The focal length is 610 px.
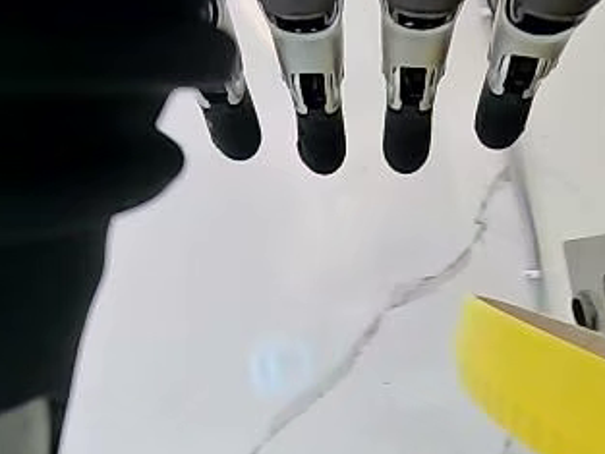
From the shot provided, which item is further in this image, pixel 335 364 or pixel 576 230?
pixel 335 364

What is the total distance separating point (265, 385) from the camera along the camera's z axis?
52.2 centimetres

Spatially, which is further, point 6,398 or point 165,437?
point 165,437

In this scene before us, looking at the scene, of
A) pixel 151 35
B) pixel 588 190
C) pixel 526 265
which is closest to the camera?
pixel 151 35

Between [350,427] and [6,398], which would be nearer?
[6,398]

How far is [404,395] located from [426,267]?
110mm

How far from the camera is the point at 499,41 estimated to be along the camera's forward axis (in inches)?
5.13

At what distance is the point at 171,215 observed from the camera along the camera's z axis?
1.765 feet

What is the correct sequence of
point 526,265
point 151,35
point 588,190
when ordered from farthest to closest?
point 526,265 → point 588,190 → point 151,35

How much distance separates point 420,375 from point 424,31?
0.412 metres

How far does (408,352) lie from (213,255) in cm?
18.7

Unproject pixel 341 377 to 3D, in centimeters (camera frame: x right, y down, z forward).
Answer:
(3.3, 12.9, 51.2)

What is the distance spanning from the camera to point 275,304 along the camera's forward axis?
522 millimetres

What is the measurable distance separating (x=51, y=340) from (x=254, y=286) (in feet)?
1.537

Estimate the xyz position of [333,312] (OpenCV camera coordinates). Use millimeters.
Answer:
(26, 73, 514)

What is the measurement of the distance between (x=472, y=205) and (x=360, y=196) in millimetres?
94

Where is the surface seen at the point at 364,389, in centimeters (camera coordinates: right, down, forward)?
(5.3, 13.9, 50.8)

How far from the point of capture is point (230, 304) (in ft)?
1.733

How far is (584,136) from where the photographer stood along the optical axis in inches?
13.61

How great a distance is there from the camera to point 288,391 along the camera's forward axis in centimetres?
51.9

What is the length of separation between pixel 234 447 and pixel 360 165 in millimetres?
266

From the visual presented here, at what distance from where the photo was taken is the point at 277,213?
523 millimetres

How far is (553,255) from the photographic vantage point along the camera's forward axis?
0.461m
